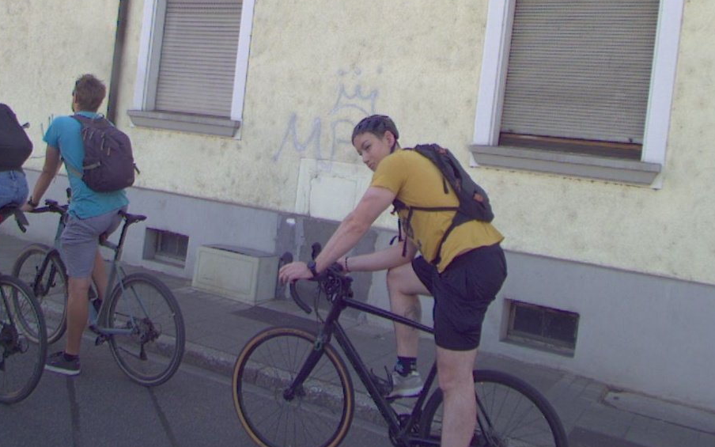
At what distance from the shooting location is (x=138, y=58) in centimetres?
863

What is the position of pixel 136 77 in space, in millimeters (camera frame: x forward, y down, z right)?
(8640, -1597, -2529)

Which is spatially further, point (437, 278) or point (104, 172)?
point (104, 172)

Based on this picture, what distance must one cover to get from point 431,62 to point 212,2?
2.76 m

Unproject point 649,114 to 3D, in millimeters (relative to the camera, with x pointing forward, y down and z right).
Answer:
(6385, -846, 2305)

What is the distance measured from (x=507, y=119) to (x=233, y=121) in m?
2.79

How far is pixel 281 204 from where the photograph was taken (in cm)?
783

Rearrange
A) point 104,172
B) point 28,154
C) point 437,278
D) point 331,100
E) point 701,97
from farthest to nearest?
point 331,100, point 701,97, point 104,172, point 28,154, point 437,278

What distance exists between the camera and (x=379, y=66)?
24.0 ft

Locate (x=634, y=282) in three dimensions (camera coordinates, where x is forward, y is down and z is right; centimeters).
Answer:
(633, 42, 213)

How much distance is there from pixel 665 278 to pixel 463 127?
2001 mm

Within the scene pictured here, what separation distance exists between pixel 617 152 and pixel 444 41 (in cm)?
172

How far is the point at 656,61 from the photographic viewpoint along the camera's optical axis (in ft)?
20.7

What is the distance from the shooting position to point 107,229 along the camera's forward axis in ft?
16.1

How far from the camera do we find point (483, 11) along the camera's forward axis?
6.87 metres

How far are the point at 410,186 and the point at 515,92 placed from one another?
3555 millimetres

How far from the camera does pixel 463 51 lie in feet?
22.8

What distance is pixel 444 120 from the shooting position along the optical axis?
707 centimetres

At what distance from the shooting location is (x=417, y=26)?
7.12 metres

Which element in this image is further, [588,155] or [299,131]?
[299,131]

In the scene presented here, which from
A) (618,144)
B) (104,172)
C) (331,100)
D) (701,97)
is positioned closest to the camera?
(104,172)

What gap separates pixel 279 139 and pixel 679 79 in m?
3.65
